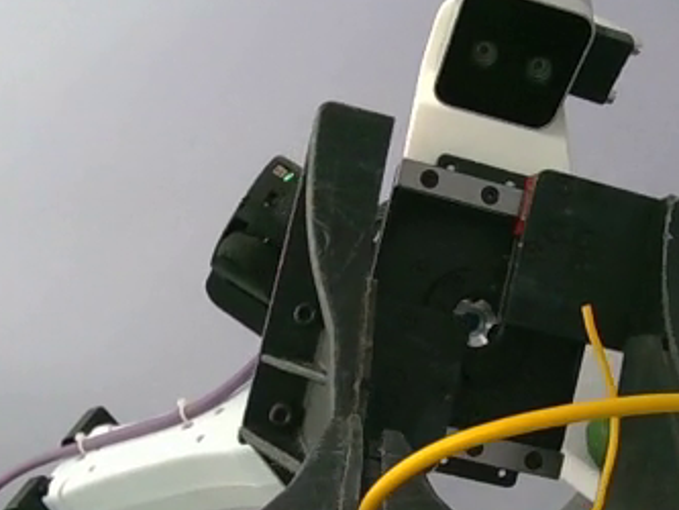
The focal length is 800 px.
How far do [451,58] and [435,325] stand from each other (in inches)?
3.41

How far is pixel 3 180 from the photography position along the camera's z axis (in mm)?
824

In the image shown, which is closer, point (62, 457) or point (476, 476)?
point (476, 476)

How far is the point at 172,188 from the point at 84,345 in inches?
7.50

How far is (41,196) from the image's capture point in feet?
2.716

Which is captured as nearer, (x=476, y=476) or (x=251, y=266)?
(x=476, y=476)

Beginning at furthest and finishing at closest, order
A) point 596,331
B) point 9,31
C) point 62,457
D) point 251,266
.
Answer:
1. point 9,31
2. point 62,457
3. point 251,266
4. point 596,331

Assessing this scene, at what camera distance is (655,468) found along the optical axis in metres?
0.192

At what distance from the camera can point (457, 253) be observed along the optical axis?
0.823ft

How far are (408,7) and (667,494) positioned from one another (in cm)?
71.7

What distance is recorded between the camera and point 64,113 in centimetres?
81.9

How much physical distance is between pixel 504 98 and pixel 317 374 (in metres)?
0.115

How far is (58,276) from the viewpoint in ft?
2.750

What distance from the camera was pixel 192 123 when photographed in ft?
2.718

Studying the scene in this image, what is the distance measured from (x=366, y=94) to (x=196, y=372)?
0.342 m

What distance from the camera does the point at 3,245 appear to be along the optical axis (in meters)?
0.832

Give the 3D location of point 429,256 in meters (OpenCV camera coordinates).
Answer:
(0.028, 0.001, 0.250)

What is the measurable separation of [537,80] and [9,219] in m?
0.691

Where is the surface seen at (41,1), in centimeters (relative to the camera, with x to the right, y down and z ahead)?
(-28.3, -24.0, 80.4)

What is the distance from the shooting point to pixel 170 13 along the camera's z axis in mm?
814

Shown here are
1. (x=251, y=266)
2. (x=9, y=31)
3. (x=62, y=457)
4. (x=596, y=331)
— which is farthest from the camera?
(x=9, y=31)

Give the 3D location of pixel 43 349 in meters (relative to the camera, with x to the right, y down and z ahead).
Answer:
(-0.310, 0.101, 0.848)

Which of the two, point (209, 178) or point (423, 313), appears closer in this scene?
point (423, 313)
